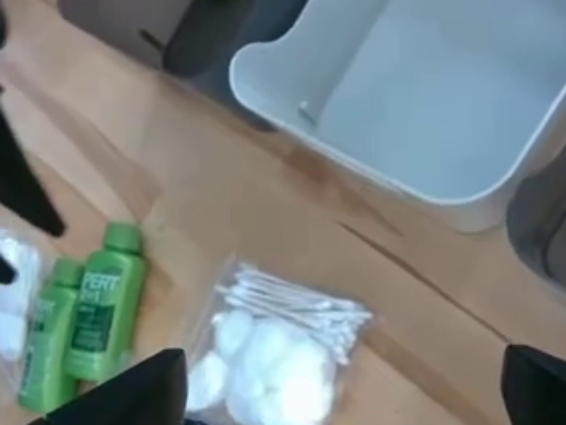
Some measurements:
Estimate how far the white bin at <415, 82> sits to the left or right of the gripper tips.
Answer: Right 0.048 m
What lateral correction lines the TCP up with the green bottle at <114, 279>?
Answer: Left 0.128 m
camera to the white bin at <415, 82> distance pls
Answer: Roughly 0.291 m
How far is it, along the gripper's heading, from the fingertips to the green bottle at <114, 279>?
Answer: Roughly 0.210 m
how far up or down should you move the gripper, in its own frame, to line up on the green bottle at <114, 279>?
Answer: Down 0.054 m
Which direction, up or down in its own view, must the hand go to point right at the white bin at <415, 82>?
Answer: Up
